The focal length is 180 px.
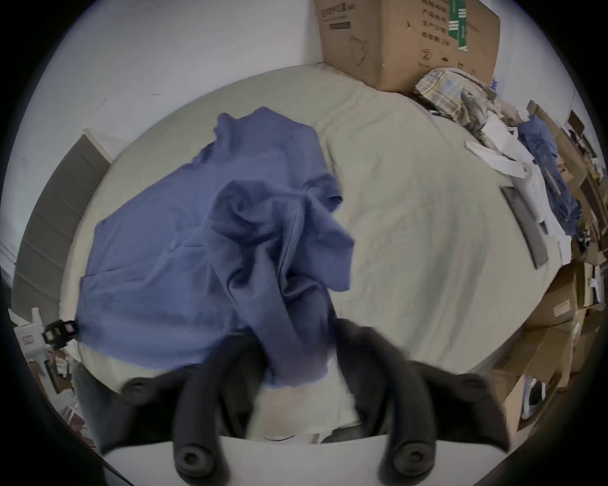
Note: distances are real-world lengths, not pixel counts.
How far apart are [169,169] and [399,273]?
45.7 cm

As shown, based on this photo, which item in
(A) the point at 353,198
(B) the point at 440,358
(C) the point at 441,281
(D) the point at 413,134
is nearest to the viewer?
(B) the point at 440,358

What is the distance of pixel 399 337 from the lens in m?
0.132

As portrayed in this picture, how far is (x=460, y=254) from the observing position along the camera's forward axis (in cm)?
15.2

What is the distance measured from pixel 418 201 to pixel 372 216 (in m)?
0.068

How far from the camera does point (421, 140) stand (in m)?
0.236

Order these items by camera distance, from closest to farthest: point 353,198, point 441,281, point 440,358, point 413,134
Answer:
point 440,358 → point 441,281 → point 353,198 → point 413,134

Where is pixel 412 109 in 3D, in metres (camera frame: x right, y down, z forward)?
(0.250, -0.310, 0.289)

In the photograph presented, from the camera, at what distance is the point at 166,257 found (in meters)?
0.230

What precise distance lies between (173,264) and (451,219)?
0.383 meters

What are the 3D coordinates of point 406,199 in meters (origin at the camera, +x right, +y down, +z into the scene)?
(0.123, -0.054, 0.190)

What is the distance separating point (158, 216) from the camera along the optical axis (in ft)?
0.888

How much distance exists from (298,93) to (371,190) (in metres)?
0.395

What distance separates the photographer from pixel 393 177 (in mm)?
206

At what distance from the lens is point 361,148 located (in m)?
0.235

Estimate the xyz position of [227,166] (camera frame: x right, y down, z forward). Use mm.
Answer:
(-138, -139, 288)

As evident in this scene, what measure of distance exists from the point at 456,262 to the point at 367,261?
0.346 ft

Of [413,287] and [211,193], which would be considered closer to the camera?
[413,287]

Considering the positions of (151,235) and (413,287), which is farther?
(151,235)

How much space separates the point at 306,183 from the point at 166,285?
25.0cm

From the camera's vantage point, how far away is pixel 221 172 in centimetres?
28.4

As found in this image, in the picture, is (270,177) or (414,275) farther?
(270,177)

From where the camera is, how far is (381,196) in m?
0.196
